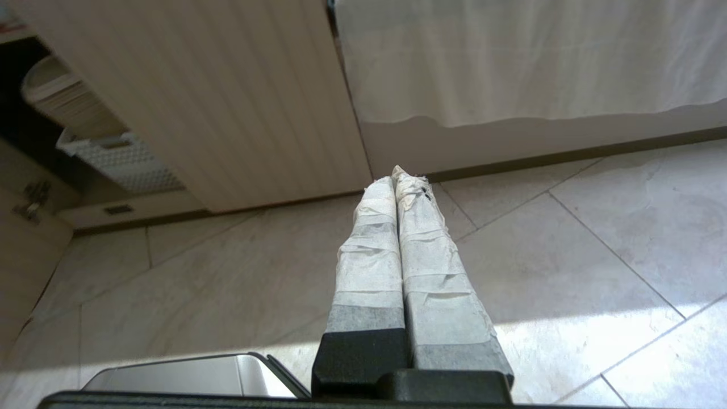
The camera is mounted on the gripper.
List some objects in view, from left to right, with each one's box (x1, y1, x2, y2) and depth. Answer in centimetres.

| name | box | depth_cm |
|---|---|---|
| beige wooden cabinet | [8, 0, 371, 212] | 63.4 |
| beige round basket | [22, 56, 128, 139] | 70.1 |
| white plastic basket | [56, 129, 182, 193] | 83.4 |
| white cloth curtain | [335, 0, 727, 127] | 59.3 |

